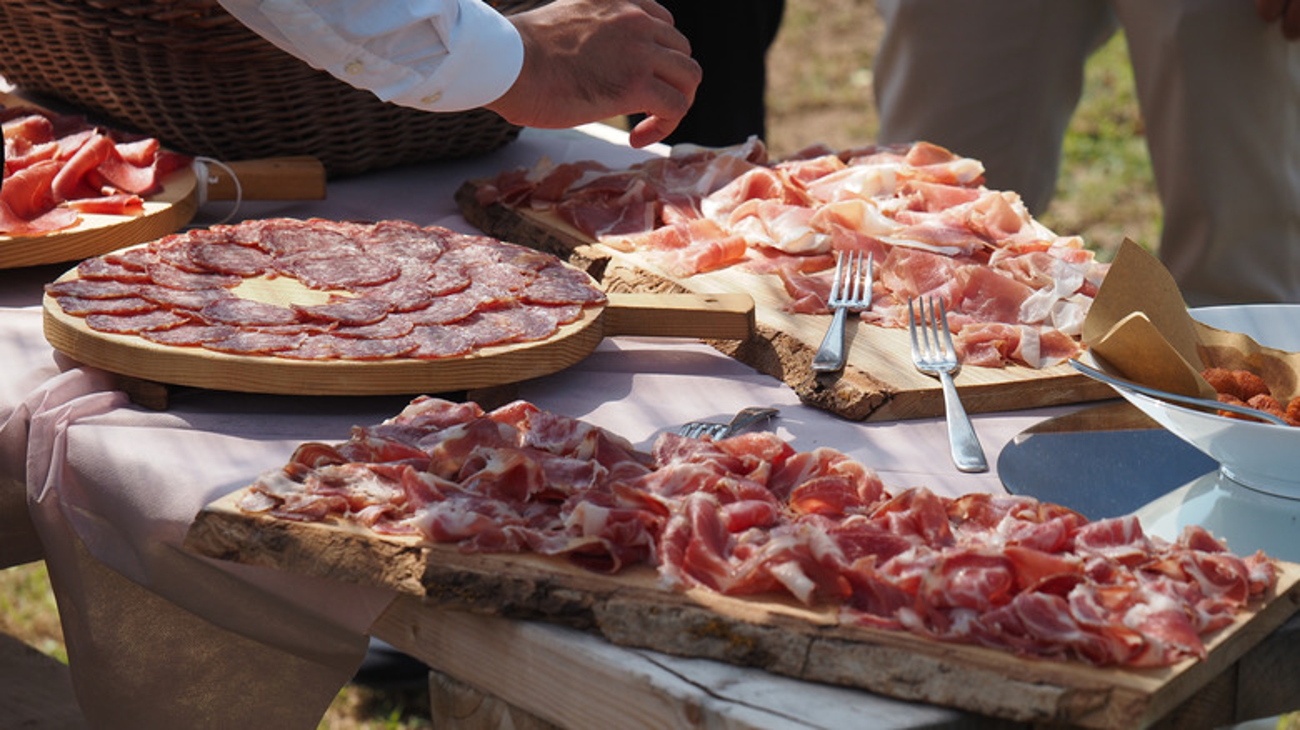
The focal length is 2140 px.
The distance from the camera to the round wooden platter seen at (x=394, y=369) is 1.70 metres.
The z-distance from the camera to the metal serving utensil seen at (x=1175, y=395) is 1.50 metres.
From the round wooden platter seen at (x=394, y=369) to the silver fork seen at (x=944, y=370) it is 0.45 metres.
As far as I can tell, the silver fork seen at (x=944, y=370) is 1.75 metres from the camera.
Straight-line distance, the metal serving utensil seen at (x=1175, y=395) to pixel (x=362, y=377): 0.63 metres.
